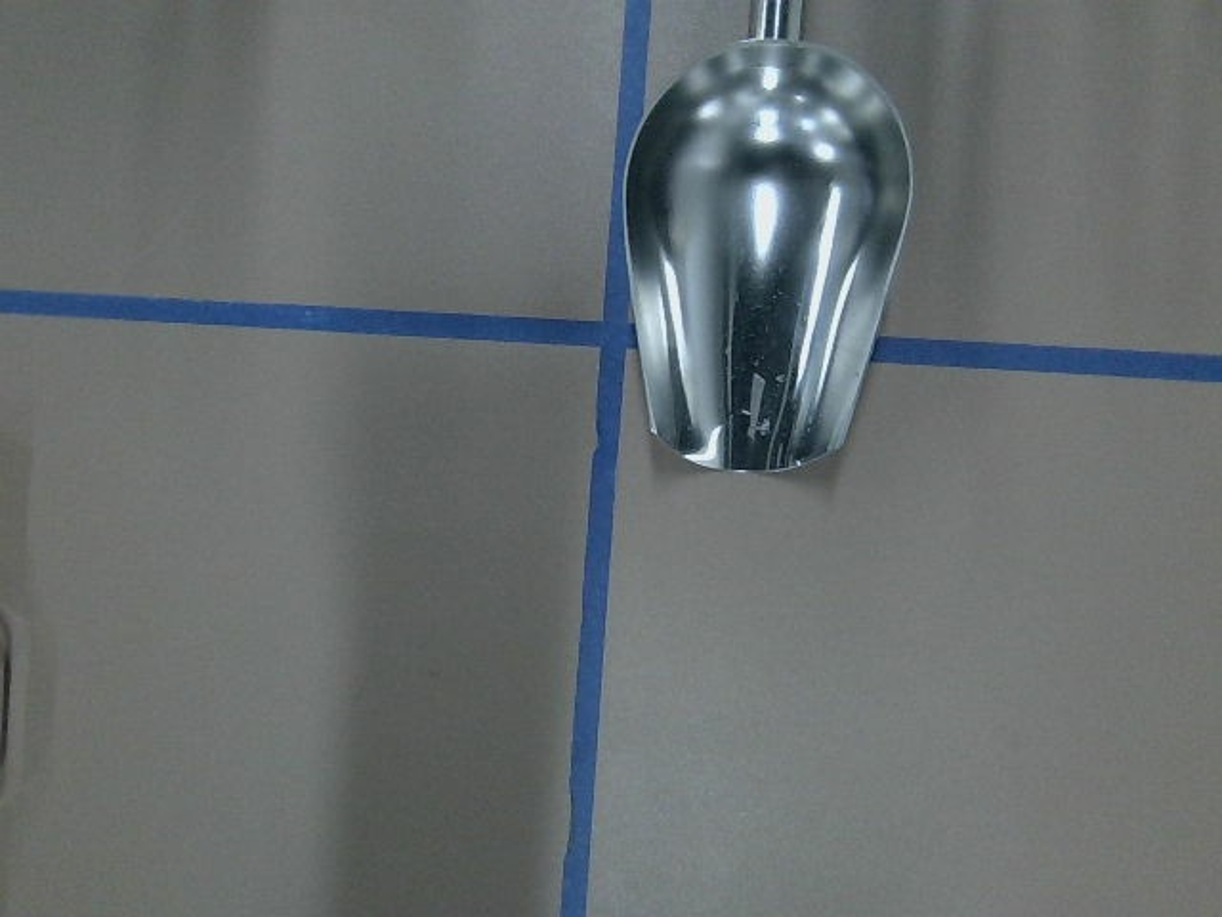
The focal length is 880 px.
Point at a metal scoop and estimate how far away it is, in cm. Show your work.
Position in the image: (770, 167)
Edges: (627, 235), (900, 235)
Apparent span = 900 - 627 = 273 px
True span ≈ 9.4 cm
Distance = focal length * true span / apparent span = 880 * 9.4 / 273 = 30.3 cm
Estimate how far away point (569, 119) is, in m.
0.35
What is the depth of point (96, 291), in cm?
36.3
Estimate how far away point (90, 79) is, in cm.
36.3
